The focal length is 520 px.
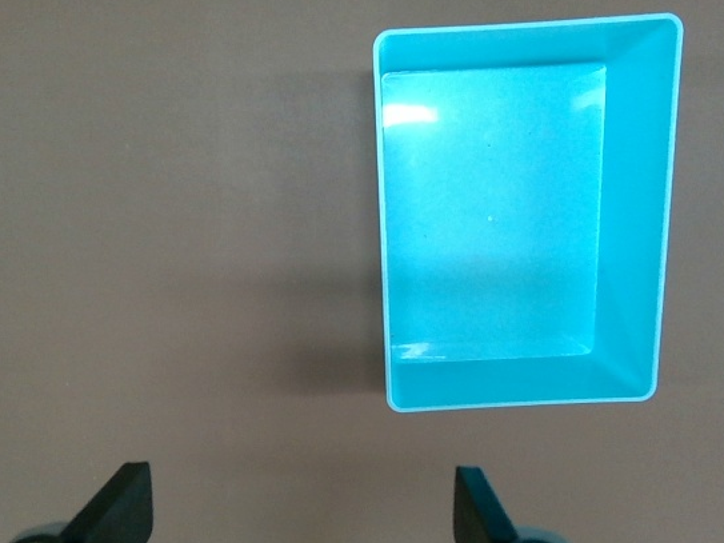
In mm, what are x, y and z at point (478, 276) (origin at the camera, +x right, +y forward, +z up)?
(120, 542, -6)

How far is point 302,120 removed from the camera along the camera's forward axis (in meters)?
0.514

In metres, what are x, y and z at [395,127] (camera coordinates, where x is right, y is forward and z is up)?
(0.033, 0.517, 0.142)

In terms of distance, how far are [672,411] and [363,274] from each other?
374mm

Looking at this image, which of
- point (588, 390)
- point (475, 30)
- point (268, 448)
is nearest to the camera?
point (475, 30)

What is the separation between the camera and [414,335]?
551 mm

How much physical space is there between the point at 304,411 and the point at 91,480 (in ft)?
0.864

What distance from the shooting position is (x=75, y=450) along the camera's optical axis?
0.563 metres

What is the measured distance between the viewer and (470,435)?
0.570 metres

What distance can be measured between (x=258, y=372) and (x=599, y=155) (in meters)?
0.417

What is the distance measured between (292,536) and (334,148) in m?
0.440

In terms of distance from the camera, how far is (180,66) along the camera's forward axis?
1.652 ft

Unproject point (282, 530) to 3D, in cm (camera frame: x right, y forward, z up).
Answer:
(-9.3, 58.3, -30.1)

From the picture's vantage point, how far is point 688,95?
52.0 centimetres

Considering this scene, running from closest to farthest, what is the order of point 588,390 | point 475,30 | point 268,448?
point 475,30
point 588,390
point 268,448

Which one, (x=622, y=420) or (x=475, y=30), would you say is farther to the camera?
(x=622, y=420)

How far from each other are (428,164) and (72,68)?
364 mm

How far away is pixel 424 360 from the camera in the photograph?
55.5 centimetres

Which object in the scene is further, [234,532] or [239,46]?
[234,532]

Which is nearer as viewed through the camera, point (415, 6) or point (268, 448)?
point (415, 6)

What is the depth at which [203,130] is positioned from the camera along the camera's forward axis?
0.513 meters

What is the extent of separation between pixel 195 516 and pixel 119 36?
0.522 metres

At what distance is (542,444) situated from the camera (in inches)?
22.57
